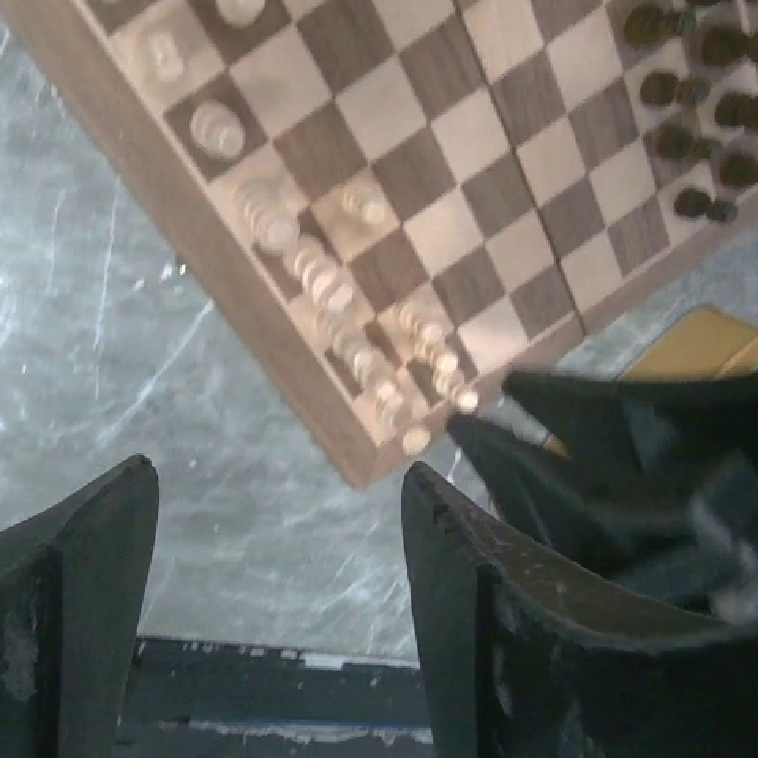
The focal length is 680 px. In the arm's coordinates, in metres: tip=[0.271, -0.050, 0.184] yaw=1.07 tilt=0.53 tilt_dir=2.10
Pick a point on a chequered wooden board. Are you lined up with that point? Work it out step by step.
Chequered wooden board: at (458, 101)
Spot straight below the gripper: (186, 275)
Error right in the image ~ 0.114 m
Error up in the image ~ 0.067 m
Image right, in the arm's axes = (cos(yaw), sin(yaw)) = (cos(1.07), sin(1.07)) = (0.480, 0.877)
Image up, in the arm's axes = (-sin(yaw), cos(yaw)) = (-0.877, 0.480)
Move = error right * image right + error up * image up = 0.114 * (0.480, 0.877) + 0.067 * (-0.877, 0.480) = (-0.004, 0.132) m
Target = tip + move = (0.271, -0.050) + (-0.004, 0.132) = (0.267, 0.082) m
Length of the move = sqrt((-0.004)**2 + 0.132**2) = 0.132 m
Lined up (within 0.02 m)? 0.132 >= 0.02, so no
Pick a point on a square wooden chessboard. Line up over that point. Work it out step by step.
Square wooden chessboard: at (398, 174)
Spot straight below the gripper: (186, 275)
Error right in the image ~ 0.090 m
Error up in the image ~ 0.038 m
Image right, in the arm's axes = (cos(yaw), sin(yaw)) = (cos(1.07), sin(1.07)) = (0.480, 0.877)
Image up, in the arm's axes = (-sin(yaw), cos(yaw)) = (-0.877, 0.480)
Move = error right * image right + error up * image up = 0.090 * (0.480, 0.877) + 0.038 * (-0.877, 0.480) = (0.010, 0.097) m
Target = tip + move = (0.271, -0.050) + (0.010, 0.097) = (0.281, 0.047) m
Length of the move = sqrt(0.010**2 + 0.097**2) = 0.098 m
Lined up already (within 0.02 m)? 0.098 >= 0.02, so no
